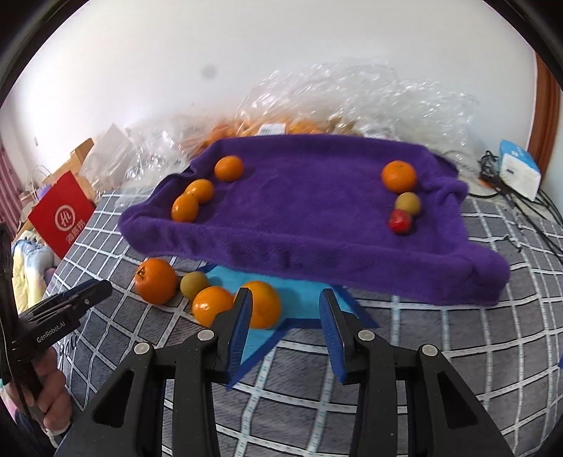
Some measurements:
> Where along the depth axis is the spot at x=412, y=283, counting from the camera?
Its depth is about 13.6 cm.
> Find the distance between the spot at x=326, y=240 and the camera.
Close to 14.6 cm.
> How big is the depth gap between the spot at x=280, y=105 and the spot at x=437, y=197?
Roughly 17.8 cm farther from the camera.
> Which is the far one, the spot at x=320, y=143 or the spot at x=111, y=332?
The spot at x=320, y=143 is more distant.
> How far would I have to move to get from the spot at x=326, y=240 to the spot at x=437, y=197 in a straight line?
roughly 13.5 cm
> How far away does the spot at x=126, y=235 sit from the point where this was shot?
19.9 cm or so.
> Can you estimate how far the spot at x=126, y=235 is from the spot at x=320, y=143?
~28.0 cm
> How far are the spot at x=280, y=105 and the spot at x=111, y=332 from each other?
About 43.3 cm, straight-line.
